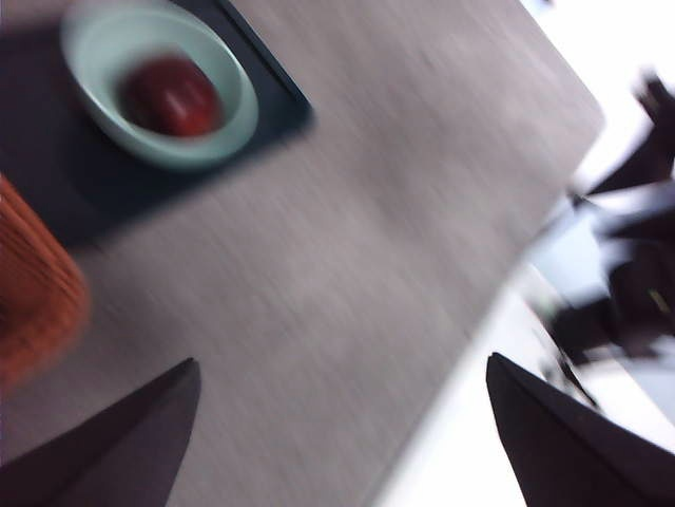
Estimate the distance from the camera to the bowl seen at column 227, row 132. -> 14.2 inches
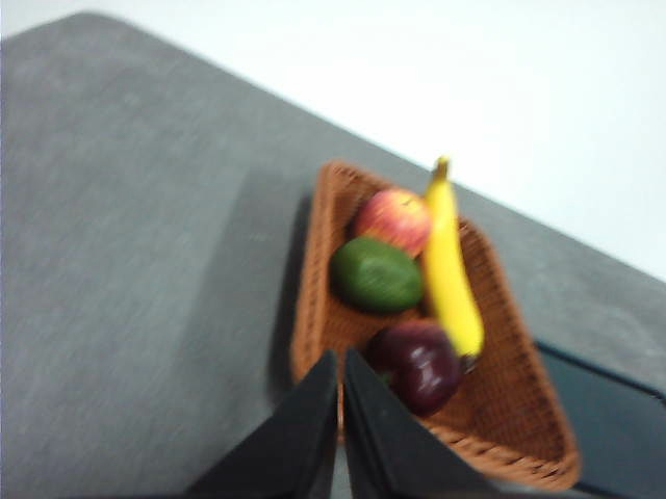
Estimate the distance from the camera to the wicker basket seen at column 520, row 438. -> 12.7 inches
